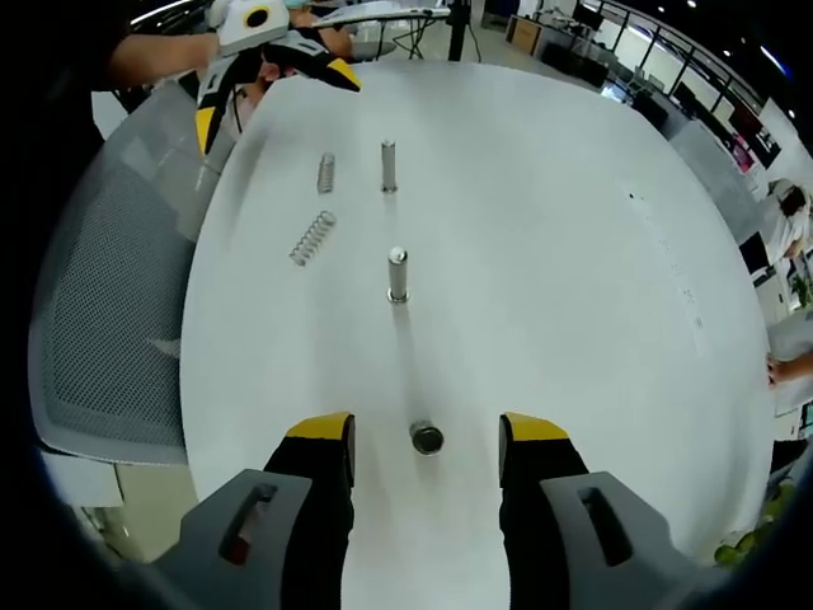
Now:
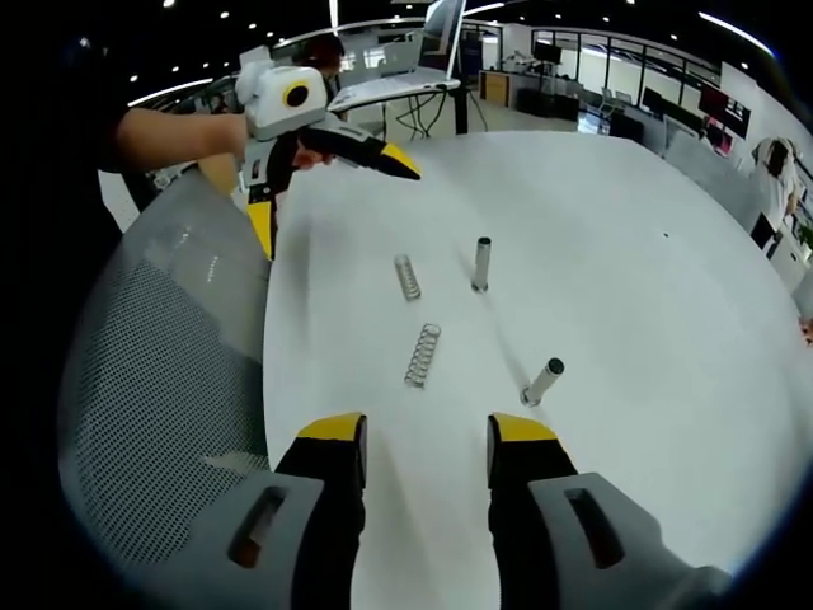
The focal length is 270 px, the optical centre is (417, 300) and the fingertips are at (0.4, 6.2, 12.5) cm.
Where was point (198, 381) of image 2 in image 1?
[150, 268]
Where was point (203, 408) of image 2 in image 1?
[151, 293]
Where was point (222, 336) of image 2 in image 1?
[176, 225]
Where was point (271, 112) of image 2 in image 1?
[232, 32]
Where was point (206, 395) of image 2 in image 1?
[154, 281]
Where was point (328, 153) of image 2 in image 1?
[286, 66]
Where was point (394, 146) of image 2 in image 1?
[344, 61]
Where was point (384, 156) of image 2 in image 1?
[329, 69]
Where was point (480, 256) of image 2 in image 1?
[386, 158]
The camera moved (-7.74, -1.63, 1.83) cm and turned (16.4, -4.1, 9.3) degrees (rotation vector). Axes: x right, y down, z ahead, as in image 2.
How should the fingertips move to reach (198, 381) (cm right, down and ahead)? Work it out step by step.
Same point in image 1: (150, 268)
Lens distortion: too large to triangulate
Estimated depth ≈ 16.8 cm
Right of the camera ≈ -19.0 cm
Down from the camera ≈ 7.1 cm
From the fingertips = (right, down, depth) − fingertips = (-19.0, 7.1, 16.8) − (0.4, 6.2, 12.5) = (-19.4, 0.9, 4.3) cm
If I closed now, would that point be between the fingertips? no
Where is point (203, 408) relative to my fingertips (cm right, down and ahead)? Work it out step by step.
Same point in image 1: (151, 293)
Lens distortion: too large to triangulate
Estimated depth ≈ 15.9 cm
Right of the camera ≈ -18.0 cm
Down from the camera ≈ 9.1 cm
From the fingertips = (right, down, depth) − fingertips = (-18.0, 9.1, 15.9) − (0.4, 6.2, 12.5) = (-18.4, 2.9, 3.4) cm
If I closed now, would that point be between the fingertips? no
